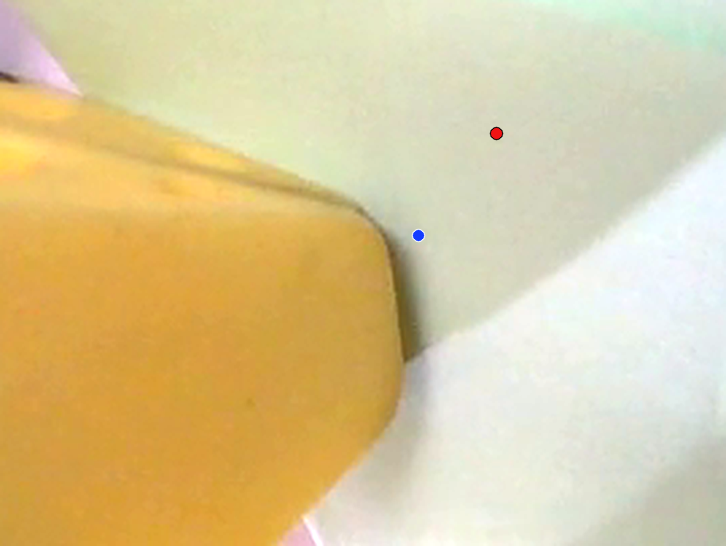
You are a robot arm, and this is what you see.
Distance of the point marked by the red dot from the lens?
6.8 cm
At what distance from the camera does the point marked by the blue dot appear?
7.4 cm
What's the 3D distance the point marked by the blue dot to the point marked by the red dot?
1.0 cm
